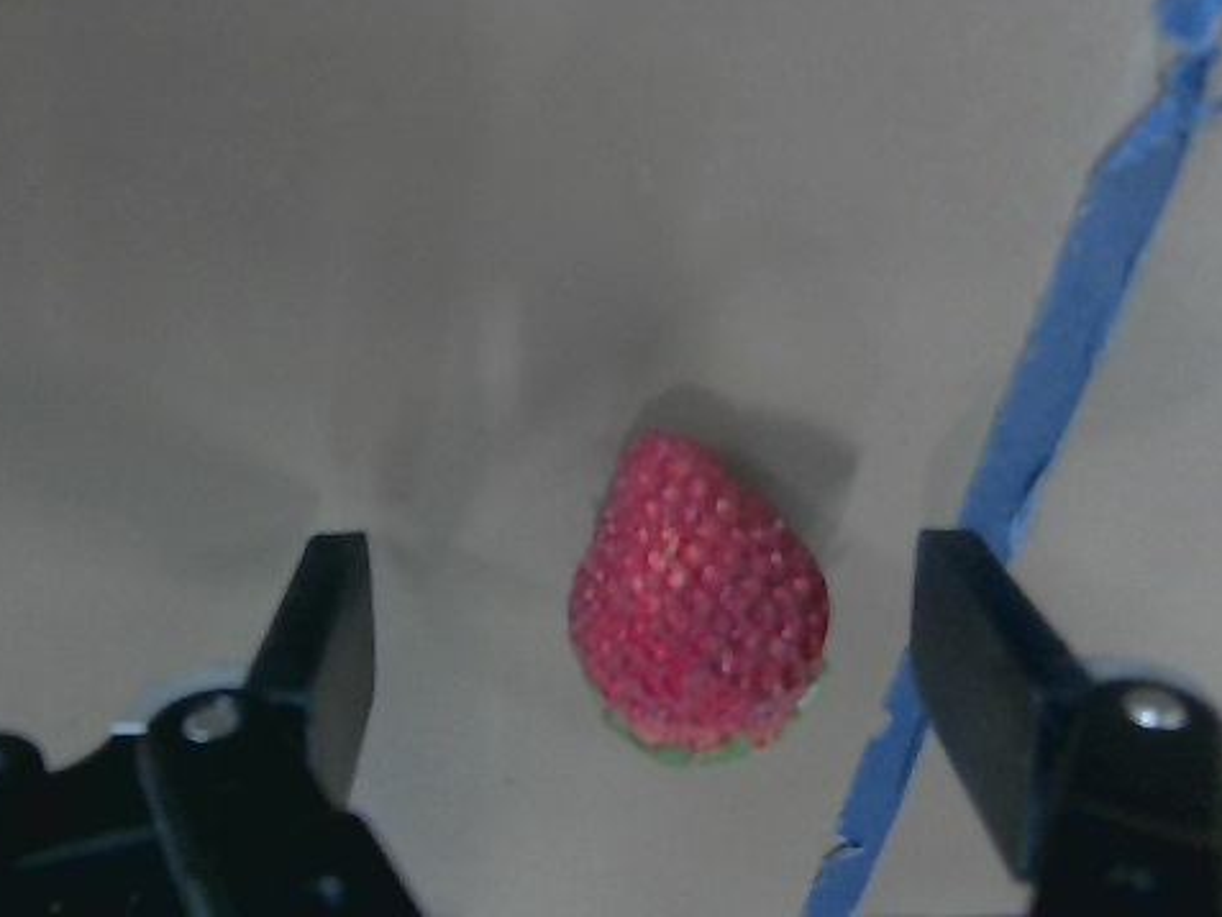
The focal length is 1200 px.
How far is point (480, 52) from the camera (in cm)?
11.4
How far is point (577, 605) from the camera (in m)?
0.142
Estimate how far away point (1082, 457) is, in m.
0.152
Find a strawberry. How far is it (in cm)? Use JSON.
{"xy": [698, 598], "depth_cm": 13.3}
